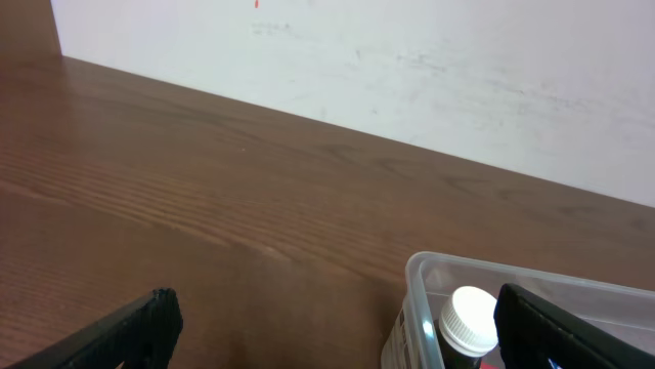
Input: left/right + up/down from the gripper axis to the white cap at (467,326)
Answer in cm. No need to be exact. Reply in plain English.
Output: The sideways and vertical offset from the gripper's axis to the white cap at (467,326) is 7 centimetres to the right and 6 centimetres down.
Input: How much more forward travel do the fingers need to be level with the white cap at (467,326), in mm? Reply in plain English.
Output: For the fingertips to be even with the white cap at (467,326), the arm must advance 43 millimetres.
